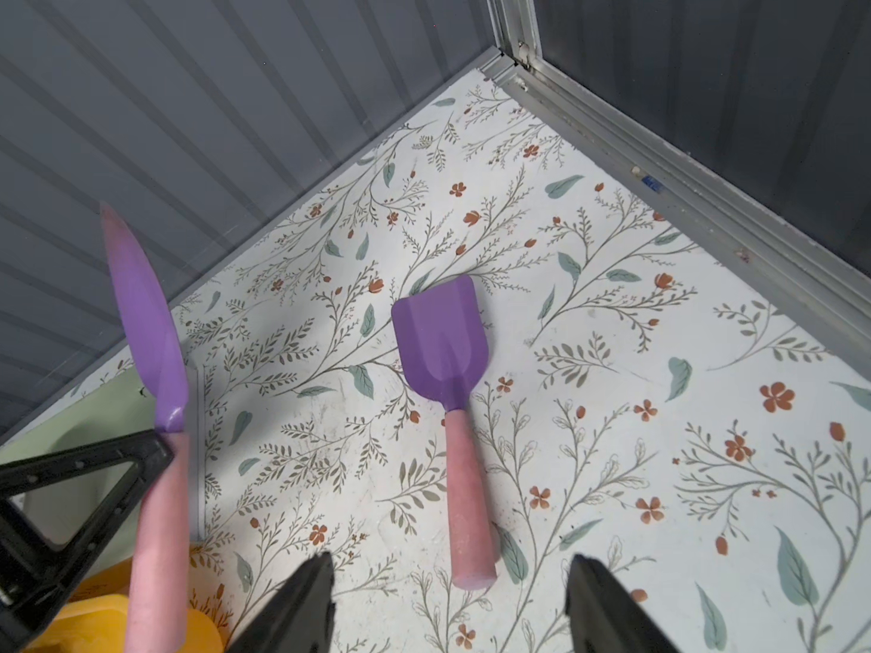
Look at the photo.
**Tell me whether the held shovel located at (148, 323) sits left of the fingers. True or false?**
True

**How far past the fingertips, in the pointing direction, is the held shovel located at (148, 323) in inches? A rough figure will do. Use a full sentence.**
To be level with the held shovel located at (148, 323), the gripper must still advance 5 inches.

